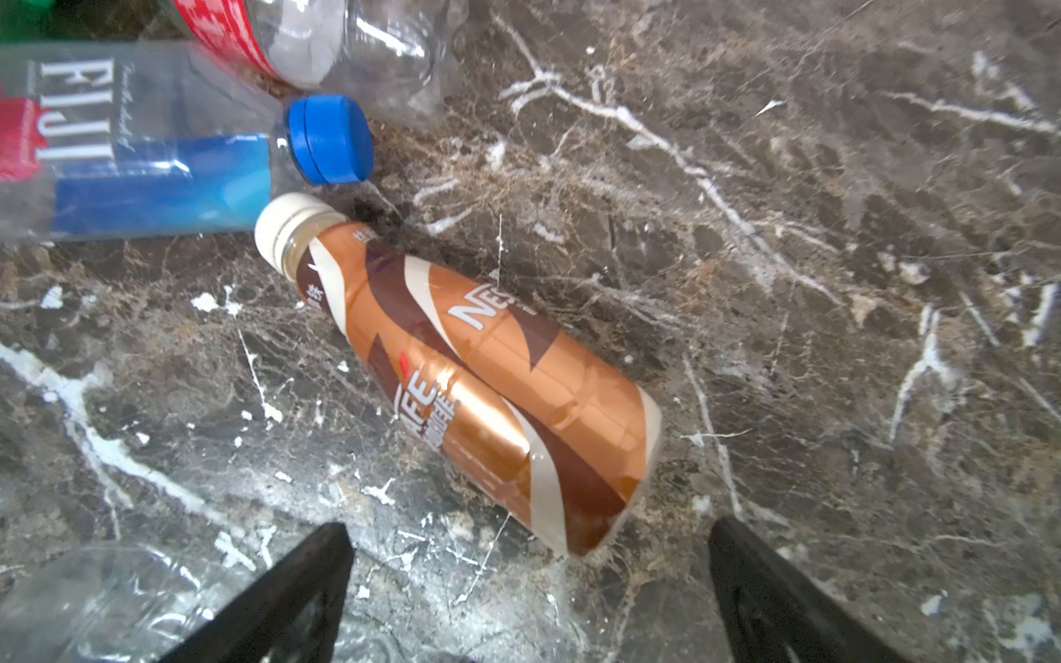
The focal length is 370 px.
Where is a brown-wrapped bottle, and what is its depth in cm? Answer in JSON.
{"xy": [510, 399], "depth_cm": 11.0}
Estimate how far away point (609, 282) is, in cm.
18.0
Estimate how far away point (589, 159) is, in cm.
18.9
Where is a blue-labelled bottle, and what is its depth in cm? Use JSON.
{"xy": [145, 146], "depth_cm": 12.3}
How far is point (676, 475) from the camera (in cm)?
16.8
